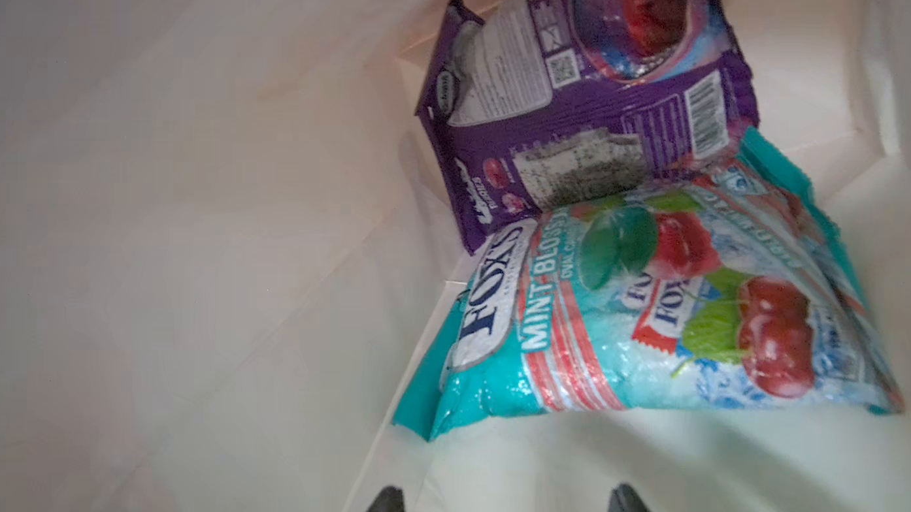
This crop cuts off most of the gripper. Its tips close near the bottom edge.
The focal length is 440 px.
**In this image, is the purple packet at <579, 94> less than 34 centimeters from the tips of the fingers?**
yes

